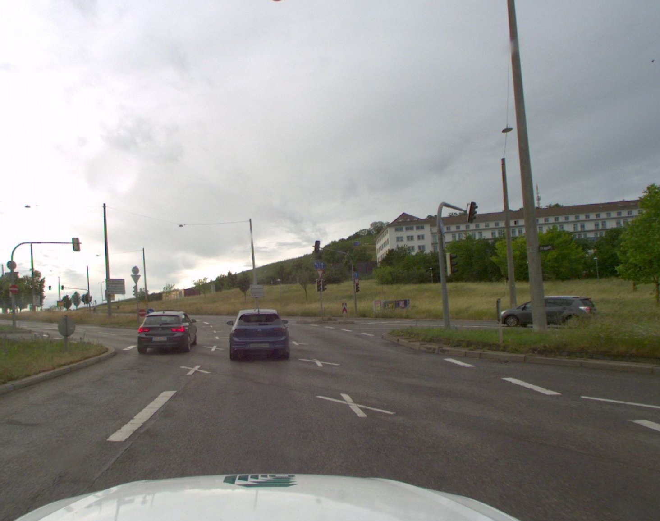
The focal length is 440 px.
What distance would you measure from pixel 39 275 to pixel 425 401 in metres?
80.9

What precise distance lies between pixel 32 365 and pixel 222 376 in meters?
4.92

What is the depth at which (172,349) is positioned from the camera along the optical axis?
13410 millimetres

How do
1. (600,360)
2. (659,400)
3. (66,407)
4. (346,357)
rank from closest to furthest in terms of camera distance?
(66,407), (659,400), (600,360), (346,357)

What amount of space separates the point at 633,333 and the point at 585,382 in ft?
10.5

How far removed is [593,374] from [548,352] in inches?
85.3

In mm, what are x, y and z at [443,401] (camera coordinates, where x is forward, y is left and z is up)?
(7107, -1727, -2216)

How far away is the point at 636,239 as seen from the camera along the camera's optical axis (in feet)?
101

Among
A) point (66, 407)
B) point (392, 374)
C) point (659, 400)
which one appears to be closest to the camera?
point (66, 407)

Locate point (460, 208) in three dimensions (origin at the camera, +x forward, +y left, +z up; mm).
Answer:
(22471, -5891, 2299)

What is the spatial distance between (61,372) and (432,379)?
27.5 feet

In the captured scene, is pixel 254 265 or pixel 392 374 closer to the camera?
pixel 392 374

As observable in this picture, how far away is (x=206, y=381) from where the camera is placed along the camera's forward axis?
28.8ft

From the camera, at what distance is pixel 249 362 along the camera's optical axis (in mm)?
11553

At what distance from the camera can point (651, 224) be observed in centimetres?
3056

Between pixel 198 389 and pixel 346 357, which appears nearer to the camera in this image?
pixel 198 389

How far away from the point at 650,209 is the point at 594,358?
951 inches

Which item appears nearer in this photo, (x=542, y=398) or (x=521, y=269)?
(x=542, y=398)

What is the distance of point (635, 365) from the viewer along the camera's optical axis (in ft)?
33.5

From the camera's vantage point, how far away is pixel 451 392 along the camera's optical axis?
7.90 m

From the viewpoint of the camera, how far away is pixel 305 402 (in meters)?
6.92

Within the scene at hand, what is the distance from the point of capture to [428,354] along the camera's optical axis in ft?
43.7

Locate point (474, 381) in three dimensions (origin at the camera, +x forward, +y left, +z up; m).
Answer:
(9.02, -2.75, -2.38)
